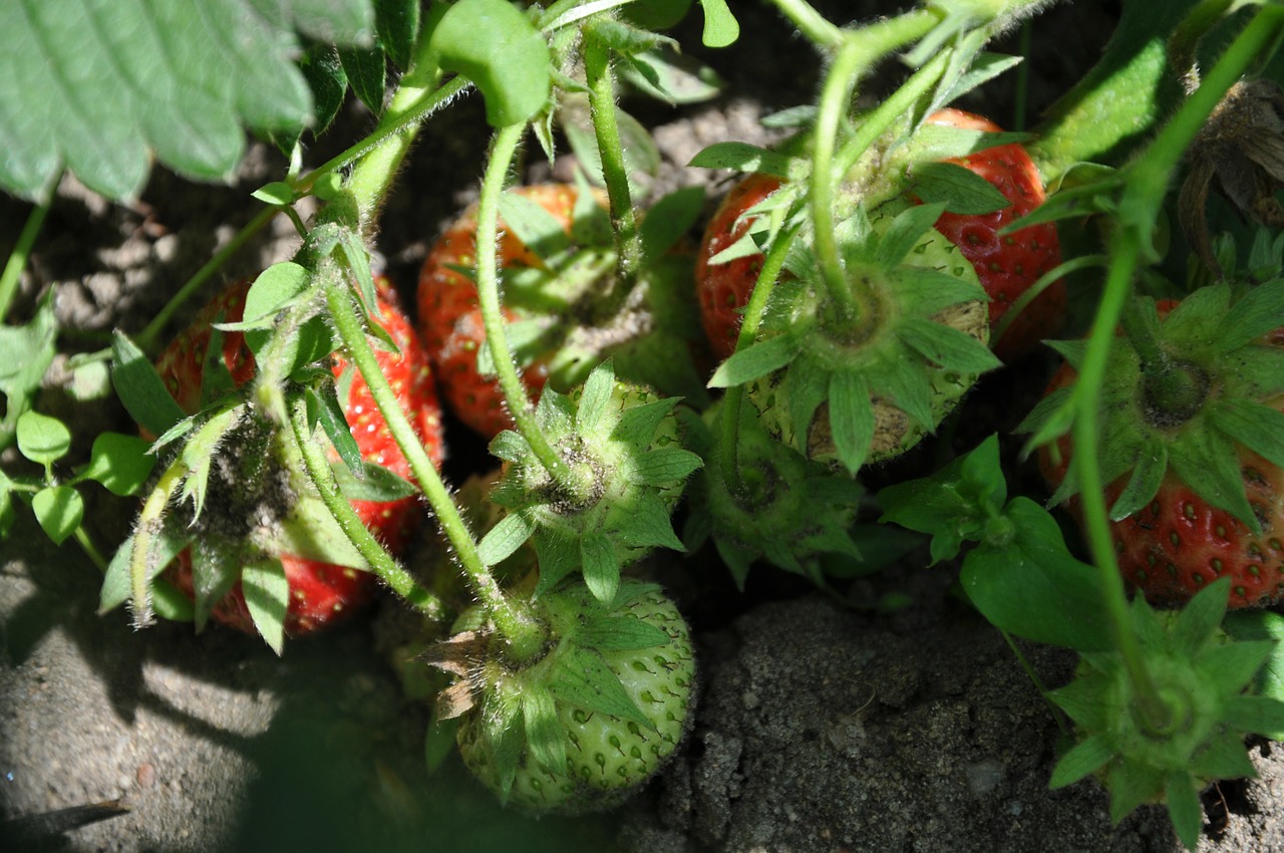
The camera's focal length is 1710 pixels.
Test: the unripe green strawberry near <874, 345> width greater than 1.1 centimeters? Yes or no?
Yes
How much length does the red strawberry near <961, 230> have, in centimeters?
4.0 centimeters
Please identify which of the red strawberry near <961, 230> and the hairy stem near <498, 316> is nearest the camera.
The hairy stem
